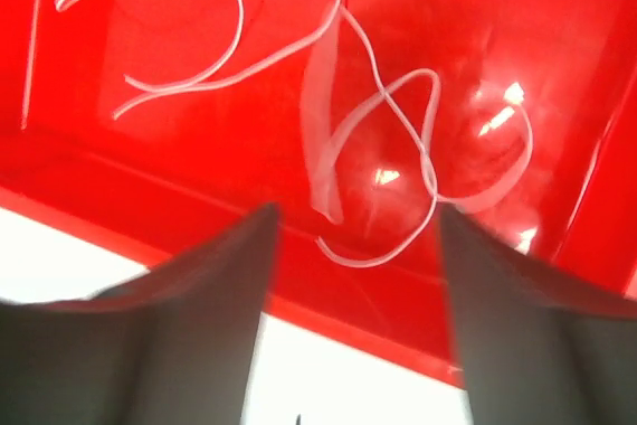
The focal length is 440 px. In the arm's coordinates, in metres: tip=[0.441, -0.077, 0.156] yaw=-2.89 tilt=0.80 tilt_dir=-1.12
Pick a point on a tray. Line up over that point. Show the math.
Tray: at (168, 173)
Where the gripper would land: (399, 173)
Error right in the image ≈ -0.166 m
Error up in the image ≈ -0.003 m
Image right, in the arm's axes = (cos(yaw), sin(yaw)) = (cos(-2.89), sin(-2.89)) = (-0.969, -0.249)
Image up, in the arm's axes = (-sin(yaw), cos(yaw)) = (0.249, -0.969)
Move = error right * image right + error up * image up = -0.166 * (-0.969, -0.249) + (-0.003) * (0.249, -0.969) = (0.160, 0.044) m
Goal = tip + move = (0.441, -0.077) + (0.160, 0.044) = (0.601, -0.033) m
Distance to move = sqrt(0.160^2 + 0.044^2) = 0.166 m
Lined up before the move (within 0.02 m)? 0.166 >= 0.02, so no
